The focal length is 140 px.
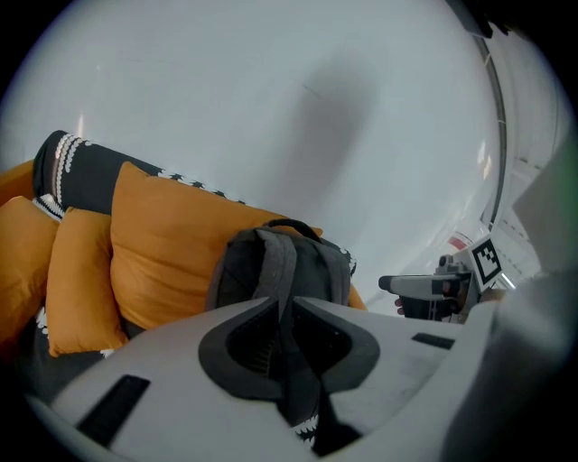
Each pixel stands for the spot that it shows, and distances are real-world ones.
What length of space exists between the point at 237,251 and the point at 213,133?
0.34m

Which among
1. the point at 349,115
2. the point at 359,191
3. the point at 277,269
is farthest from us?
the point at 359,191

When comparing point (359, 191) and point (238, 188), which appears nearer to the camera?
point (238, 188)

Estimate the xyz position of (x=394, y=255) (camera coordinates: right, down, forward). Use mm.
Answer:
(656, 151, 723)

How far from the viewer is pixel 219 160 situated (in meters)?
0.33

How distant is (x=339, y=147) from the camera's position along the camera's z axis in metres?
0.37

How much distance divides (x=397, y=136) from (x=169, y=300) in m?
0.85

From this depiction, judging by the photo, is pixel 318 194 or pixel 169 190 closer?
pixel 169 190

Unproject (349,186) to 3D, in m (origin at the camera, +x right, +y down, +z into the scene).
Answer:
(0.212, -0.160, 0.445)

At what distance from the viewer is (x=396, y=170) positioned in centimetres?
44.4

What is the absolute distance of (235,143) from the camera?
321 millimetres

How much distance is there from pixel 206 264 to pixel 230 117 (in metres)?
0.37

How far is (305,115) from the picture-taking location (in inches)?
12.27

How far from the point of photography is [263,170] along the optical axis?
1.218 ft

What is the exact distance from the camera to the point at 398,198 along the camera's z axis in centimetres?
51.3

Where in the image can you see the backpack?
[317,266]

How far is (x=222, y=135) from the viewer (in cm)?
30.2

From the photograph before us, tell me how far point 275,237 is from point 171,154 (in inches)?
15.75

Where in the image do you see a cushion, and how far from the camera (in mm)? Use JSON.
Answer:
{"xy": [171, 244], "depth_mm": 239}

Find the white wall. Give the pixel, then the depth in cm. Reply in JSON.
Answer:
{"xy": [270, 108], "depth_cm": 28.8}
